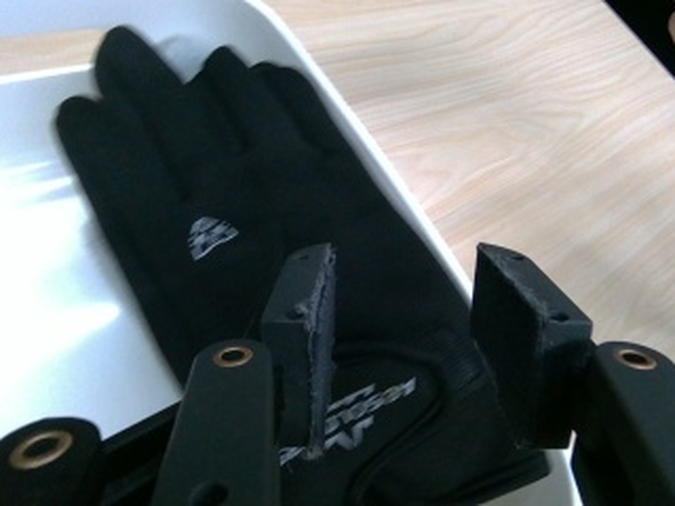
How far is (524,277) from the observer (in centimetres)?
8.3

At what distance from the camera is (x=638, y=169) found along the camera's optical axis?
0.422m

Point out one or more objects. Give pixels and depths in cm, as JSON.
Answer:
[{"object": "black glove", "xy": [237, 241], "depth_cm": 15.8}]

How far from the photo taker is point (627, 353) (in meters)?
0.067

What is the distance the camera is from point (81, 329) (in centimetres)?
22.2

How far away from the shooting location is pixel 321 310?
0.085m

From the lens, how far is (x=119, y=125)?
17.2 centimetres

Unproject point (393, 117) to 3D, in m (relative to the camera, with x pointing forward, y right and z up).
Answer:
(0.347, 0.043, 0.104)

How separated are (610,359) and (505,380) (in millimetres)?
23

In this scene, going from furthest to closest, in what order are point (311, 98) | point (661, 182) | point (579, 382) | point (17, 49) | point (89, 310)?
1. point (661, 182)
2. point (17, 49)
3. point (89, 310)
4. point (311, 98)
5. point (579, 382)

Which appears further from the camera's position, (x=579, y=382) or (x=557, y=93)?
(x=557, y=93)

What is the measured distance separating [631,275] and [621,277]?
0.013 meters

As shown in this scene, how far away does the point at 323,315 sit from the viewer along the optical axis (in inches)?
3.47

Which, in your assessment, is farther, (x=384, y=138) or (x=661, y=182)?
(x=661, y=182)

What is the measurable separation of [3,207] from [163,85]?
0.392 ft

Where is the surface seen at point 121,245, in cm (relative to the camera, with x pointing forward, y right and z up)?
(16.3, -7.5, 0.3)

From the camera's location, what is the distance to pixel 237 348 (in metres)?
0.072

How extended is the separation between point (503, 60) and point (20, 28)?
380 mm
